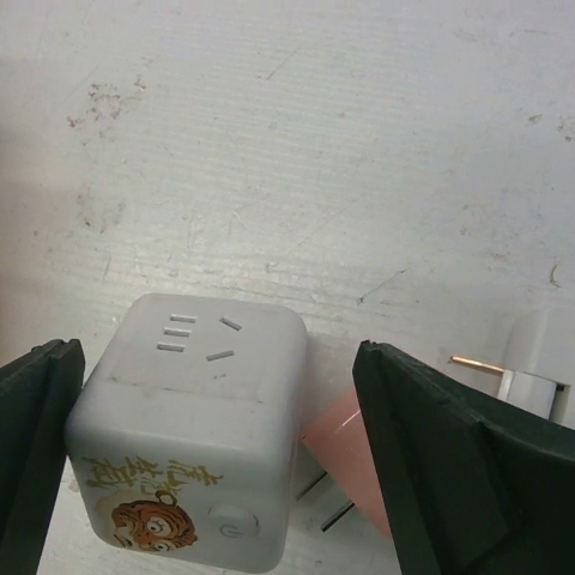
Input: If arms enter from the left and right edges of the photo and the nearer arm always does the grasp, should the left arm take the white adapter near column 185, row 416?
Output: Yes.
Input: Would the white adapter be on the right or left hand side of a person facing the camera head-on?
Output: Right.
